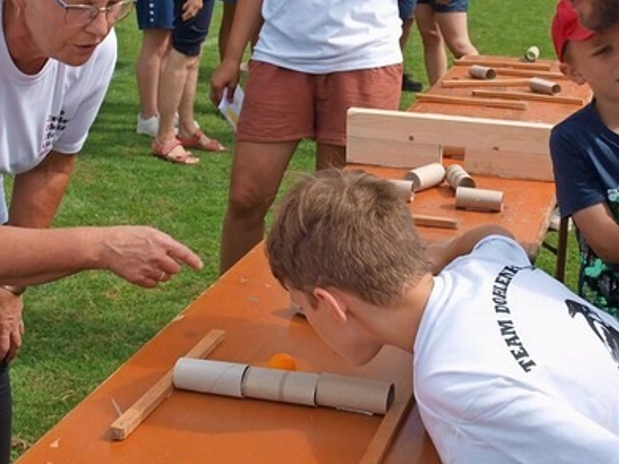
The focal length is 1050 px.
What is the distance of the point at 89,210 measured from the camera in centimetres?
605

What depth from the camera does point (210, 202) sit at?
20.3 ft

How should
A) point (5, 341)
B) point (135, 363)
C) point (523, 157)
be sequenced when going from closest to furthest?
point (135, 363) < point (5, 341) < point (523, 157)

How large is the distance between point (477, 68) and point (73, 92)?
8.72ft

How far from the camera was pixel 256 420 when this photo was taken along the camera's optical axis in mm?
2034

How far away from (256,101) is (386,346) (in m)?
1.71

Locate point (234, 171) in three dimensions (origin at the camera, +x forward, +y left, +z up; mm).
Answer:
(3918, 277, 226)

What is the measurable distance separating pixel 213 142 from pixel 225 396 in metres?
5.18

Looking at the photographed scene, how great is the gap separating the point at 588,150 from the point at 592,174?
0.21 feet

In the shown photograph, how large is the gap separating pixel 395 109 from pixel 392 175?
37cm

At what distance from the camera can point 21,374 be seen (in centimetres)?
423

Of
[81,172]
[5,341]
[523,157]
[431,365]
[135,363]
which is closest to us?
[431,365]

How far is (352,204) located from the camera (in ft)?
6.68

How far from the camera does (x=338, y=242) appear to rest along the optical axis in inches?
78.0

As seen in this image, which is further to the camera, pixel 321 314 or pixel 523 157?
pixel 523 157

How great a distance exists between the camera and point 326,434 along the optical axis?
1996 millimetres

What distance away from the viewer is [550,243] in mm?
5569

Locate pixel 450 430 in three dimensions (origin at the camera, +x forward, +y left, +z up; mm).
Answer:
(1794, -241, -337)

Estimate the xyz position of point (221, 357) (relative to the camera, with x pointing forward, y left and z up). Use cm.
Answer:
(230, 19, -27)

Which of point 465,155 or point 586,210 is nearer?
point 586,210

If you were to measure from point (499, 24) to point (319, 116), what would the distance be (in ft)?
31.1

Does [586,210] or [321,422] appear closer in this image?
[321,422]

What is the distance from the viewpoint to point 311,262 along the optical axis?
2.01 m
